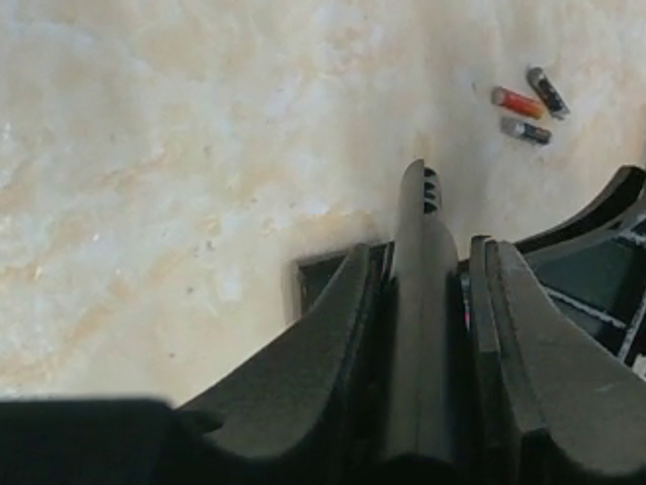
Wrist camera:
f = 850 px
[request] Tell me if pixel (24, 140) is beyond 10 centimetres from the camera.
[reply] Yes
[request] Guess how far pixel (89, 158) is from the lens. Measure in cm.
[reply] Roughly 31.8 centimetres.
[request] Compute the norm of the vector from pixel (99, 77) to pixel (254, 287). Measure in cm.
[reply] Somewhere around 11.1 centimetres.
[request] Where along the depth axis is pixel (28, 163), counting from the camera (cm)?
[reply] Its depth is about 30.4 centimetres.
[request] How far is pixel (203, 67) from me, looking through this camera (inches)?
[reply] Estimated at 13.7 inches.
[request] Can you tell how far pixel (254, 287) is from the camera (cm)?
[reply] Roughly 37.5 centimetres.
